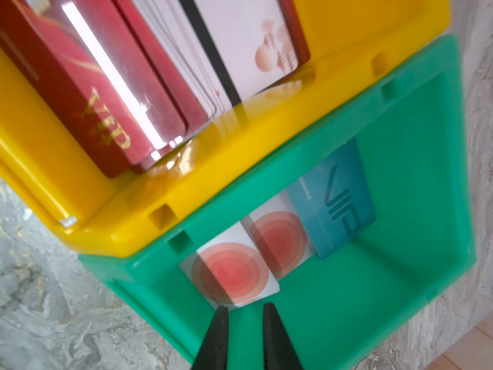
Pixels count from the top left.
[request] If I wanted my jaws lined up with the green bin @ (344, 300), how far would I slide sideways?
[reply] 0.065 m right
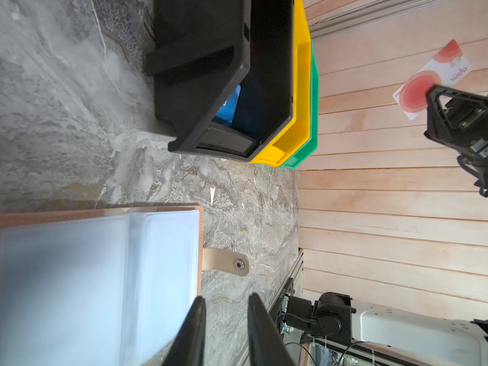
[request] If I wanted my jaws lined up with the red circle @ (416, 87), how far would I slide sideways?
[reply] 0.287 m right
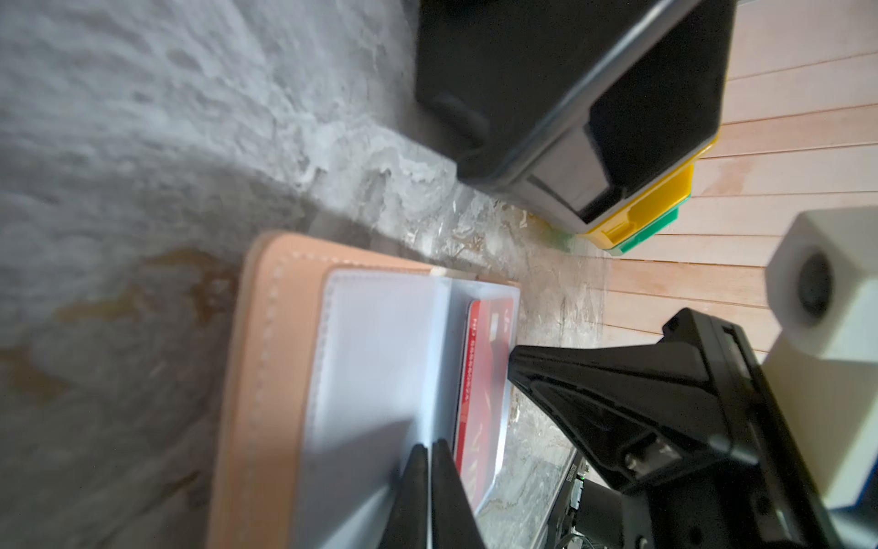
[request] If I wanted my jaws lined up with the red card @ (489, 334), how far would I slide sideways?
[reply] 0.027 m right
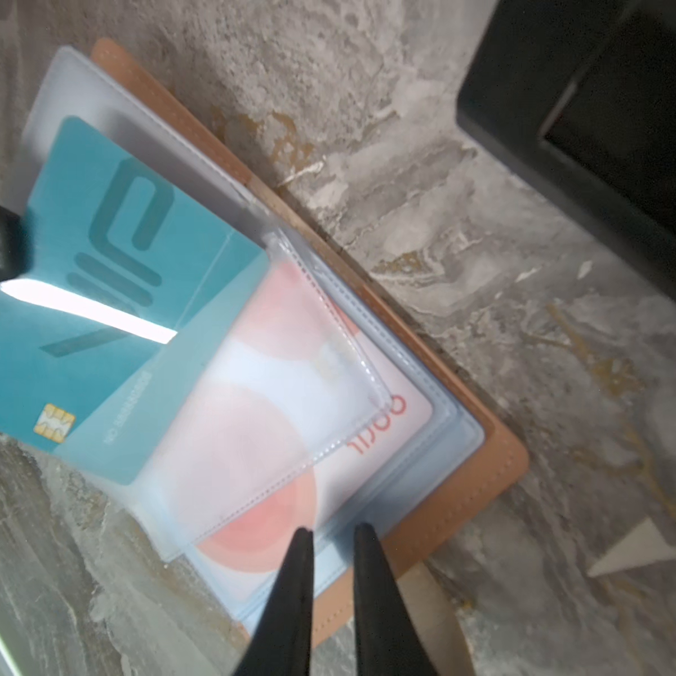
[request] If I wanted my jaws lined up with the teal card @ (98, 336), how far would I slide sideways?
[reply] 0.061 m left
